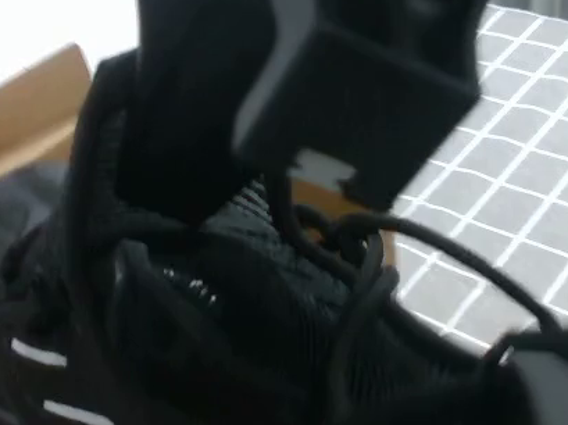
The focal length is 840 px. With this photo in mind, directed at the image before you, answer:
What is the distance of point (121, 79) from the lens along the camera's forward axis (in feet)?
0.560

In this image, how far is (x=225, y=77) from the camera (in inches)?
6.22

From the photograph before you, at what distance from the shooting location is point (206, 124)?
167 mm

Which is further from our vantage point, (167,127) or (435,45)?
(167,127)

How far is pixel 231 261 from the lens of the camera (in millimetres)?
193

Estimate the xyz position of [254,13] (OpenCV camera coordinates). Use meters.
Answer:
(-0.005, -0.035, 0.149)

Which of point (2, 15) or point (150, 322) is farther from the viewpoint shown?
point (2, 15)

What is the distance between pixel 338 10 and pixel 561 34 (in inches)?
28.47

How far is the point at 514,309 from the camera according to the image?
53.3 cm

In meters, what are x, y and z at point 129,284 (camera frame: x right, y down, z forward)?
(-0.033, 0.015, 0.181)

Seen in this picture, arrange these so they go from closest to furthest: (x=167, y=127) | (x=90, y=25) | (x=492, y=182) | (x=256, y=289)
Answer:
(x=167, y=127) < (x=256, y=289) < (x=492, y=182) < (x=90, y=25)

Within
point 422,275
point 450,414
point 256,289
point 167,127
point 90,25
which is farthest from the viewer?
point 90,25

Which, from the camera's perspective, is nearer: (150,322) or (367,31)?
(367,31)

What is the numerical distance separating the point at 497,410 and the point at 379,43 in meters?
0.051

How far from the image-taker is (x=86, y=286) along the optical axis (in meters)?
0.179

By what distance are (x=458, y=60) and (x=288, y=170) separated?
32 millimetres

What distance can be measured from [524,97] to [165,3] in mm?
610

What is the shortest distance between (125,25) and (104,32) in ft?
0.082

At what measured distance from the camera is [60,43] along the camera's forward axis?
72.0cm

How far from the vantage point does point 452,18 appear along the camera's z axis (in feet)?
0.427

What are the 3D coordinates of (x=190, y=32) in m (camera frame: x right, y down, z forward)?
(-0.017, -0.032, 0.151)

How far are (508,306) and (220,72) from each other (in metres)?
0.417

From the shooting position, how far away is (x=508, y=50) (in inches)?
30.40
